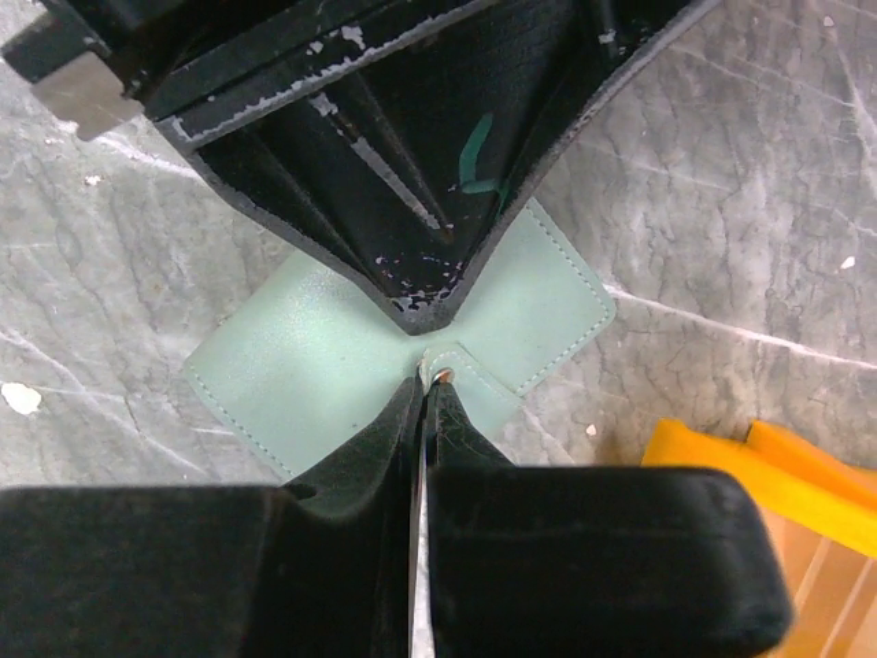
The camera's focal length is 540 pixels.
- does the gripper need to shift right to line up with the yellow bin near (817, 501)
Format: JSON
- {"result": true}
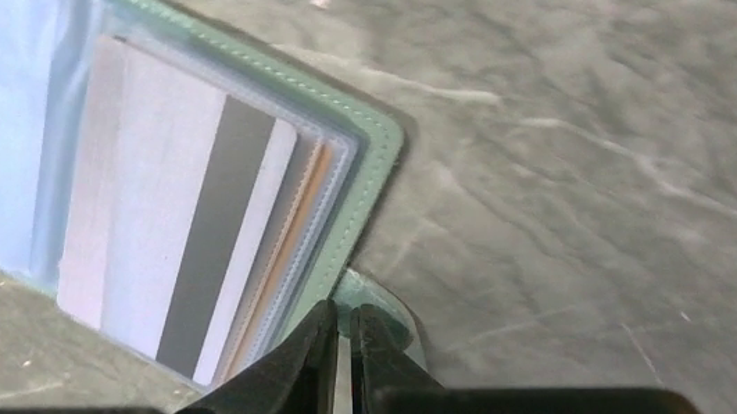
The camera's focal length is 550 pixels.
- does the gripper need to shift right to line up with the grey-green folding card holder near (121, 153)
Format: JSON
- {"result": false}
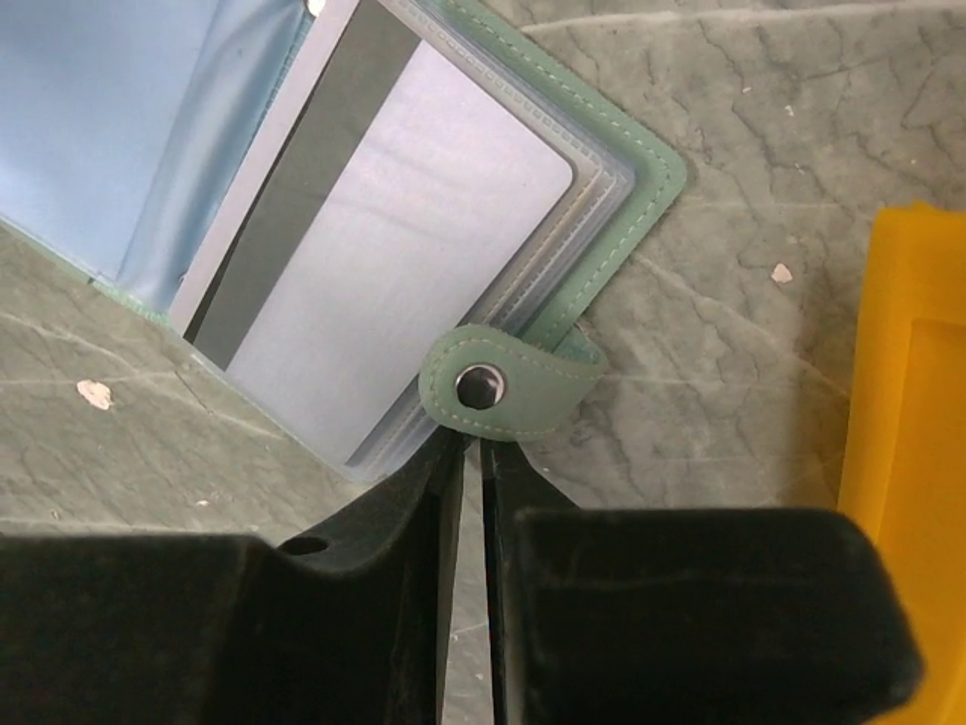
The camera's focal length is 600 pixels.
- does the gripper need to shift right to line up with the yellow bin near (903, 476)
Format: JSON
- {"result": true}
